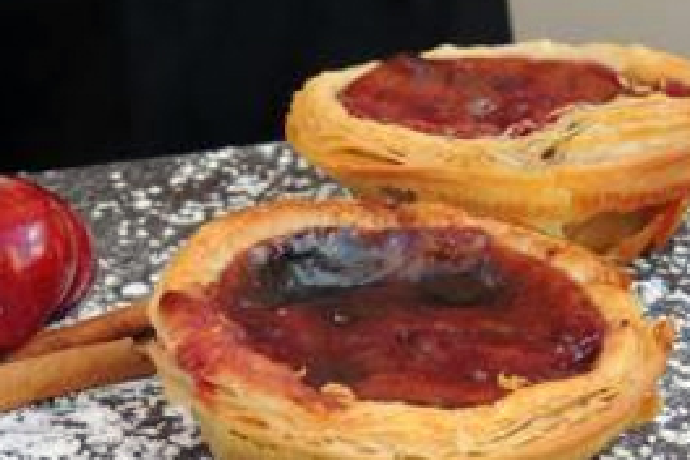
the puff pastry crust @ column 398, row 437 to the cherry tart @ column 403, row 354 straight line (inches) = 0.8
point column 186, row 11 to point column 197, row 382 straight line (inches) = 8.0
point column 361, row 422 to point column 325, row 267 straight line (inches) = 1.8
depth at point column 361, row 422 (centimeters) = 42.4
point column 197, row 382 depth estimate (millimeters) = 436
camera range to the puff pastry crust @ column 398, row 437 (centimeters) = 42.3
